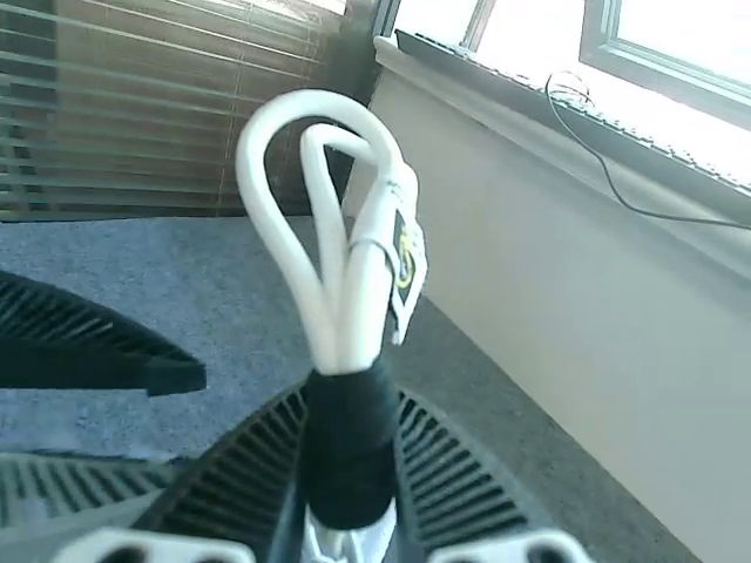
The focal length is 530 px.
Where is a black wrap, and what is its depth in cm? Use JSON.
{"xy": [350, 428], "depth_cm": 9.7}
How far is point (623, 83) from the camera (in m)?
0.93
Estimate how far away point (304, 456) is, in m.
0.10
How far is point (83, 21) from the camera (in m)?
0.57
